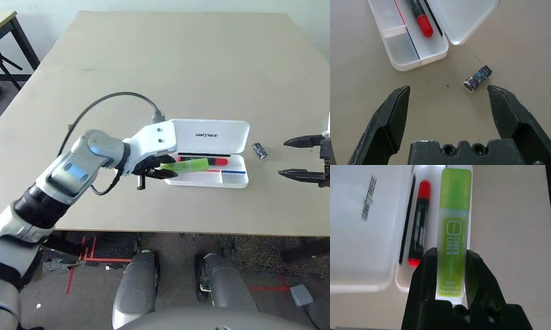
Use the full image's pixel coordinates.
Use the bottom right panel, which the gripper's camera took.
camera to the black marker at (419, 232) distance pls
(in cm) ~17.8 centimetres.
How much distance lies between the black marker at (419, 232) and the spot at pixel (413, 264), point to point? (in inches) ~1.7 inches.
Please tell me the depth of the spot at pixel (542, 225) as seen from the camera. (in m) ~0.168 metres.
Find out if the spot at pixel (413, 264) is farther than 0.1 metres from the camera Yes.
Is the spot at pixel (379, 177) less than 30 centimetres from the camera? Yes.
